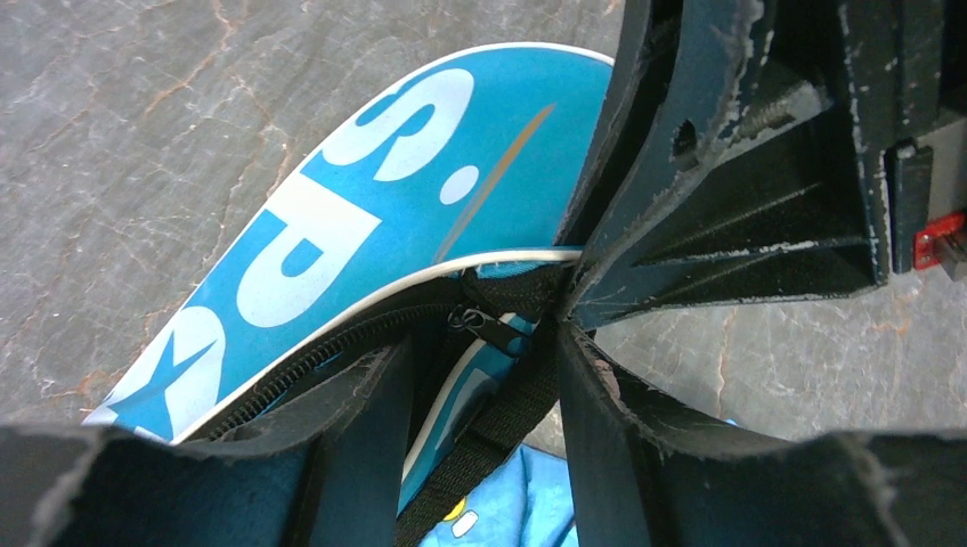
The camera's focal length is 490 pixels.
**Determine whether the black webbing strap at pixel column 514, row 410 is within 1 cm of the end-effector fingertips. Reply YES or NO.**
NO

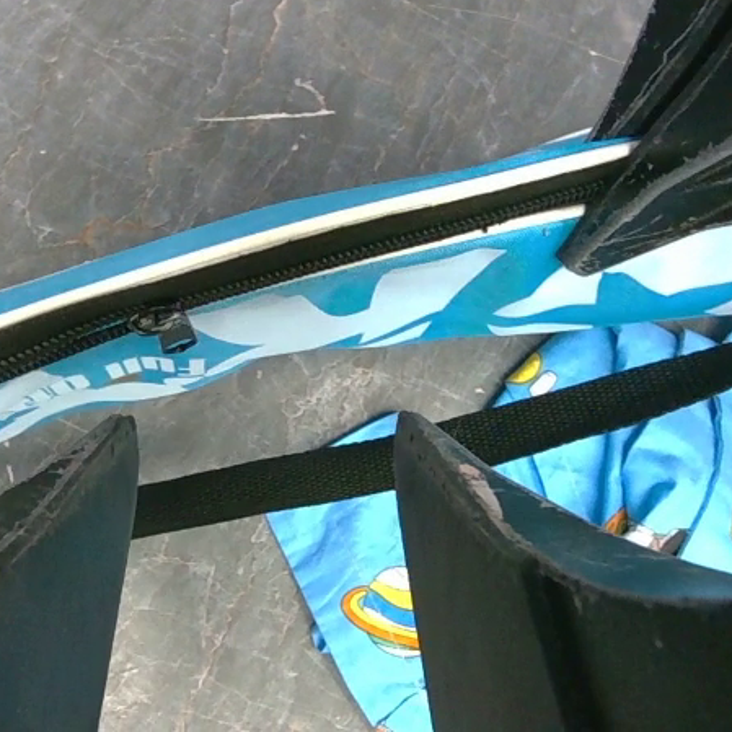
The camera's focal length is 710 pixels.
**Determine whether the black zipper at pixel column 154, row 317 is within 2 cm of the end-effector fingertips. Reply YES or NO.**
NO

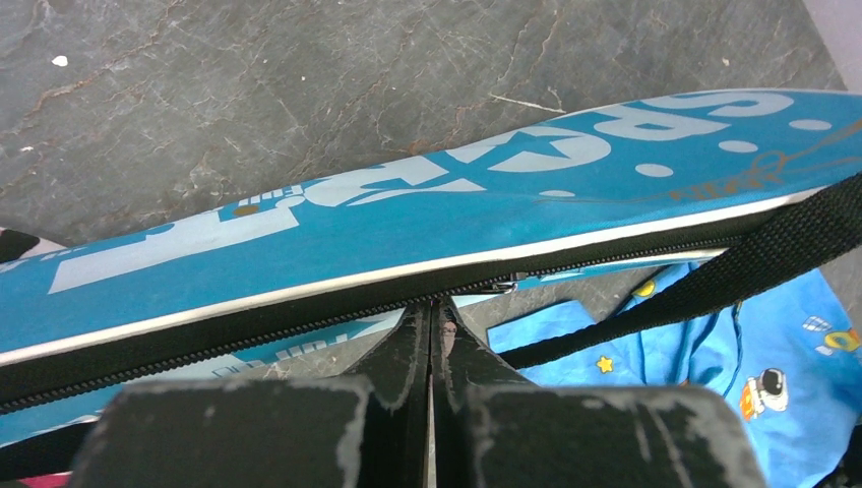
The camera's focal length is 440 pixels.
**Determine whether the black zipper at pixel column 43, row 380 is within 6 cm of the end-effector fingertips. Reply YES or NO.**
NO

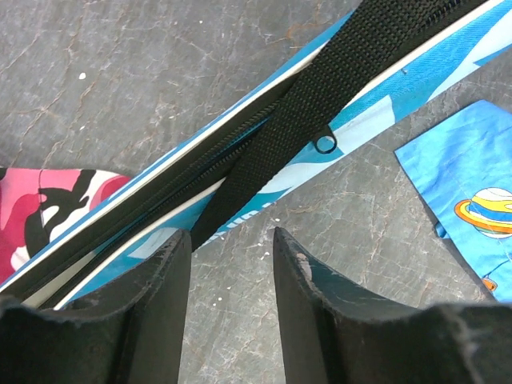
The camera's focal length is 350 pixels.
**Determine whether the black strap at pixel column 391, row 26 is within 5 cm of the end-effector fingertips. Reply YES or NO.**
NO

